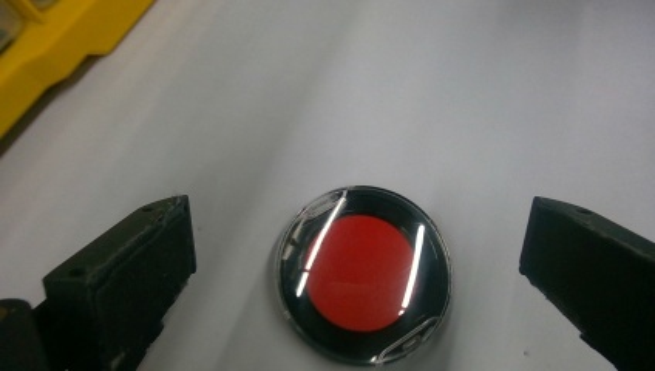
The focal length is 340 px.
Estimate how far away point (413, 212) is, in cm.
12.7
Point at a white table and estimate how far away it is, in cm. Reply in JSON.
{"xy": [431, 93], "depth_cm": 16.1}
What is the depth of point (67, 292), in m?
0.053
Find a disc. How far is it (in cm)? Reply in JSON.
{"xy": [363, 274], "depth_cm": 11.8}
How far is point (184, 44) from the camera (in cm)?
17.7
